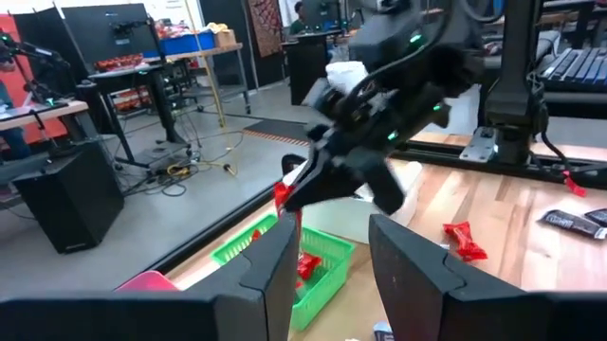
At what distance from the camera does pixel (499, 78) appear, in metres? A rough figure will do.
0.5 m
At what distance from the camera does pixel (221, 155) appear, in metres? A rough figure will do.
3.3 m
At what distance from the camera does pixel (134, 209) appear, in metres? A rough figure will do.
2.5 m
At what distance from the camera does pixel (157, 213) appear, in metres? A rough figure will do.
2.4 m
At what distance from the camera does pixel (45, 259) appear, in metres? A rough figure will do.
2.0 m
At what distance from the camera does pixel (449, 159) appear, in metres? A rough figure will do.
0.6 m
